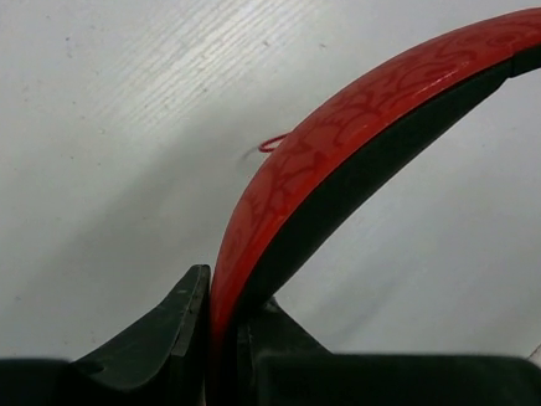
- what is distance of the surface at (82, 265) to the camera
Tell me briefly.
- The surface at (82, 265) is at a depth of 0.321 metres.
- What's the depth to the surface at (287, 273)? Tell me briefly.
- Seen from the camera, the surface at (287, 273) lies at a depth of 0.102 metres.
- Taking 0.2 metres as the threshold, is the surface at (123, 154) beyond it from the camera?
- Yes
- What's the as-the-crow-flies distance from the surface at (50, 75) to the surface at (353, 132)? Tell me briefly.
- The Euclidean distance from the surface at (50, 75) to the surface at (353, 132) measures 0.268 metres.
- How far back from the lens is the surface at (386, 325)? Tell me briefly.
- The surface at (386, 325) has a depth from the camera of 0.396 metres.
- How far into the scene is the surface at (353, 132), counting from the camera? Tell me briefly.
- The surface at (353, 132) appears at a camera distance of 0.092 metres.
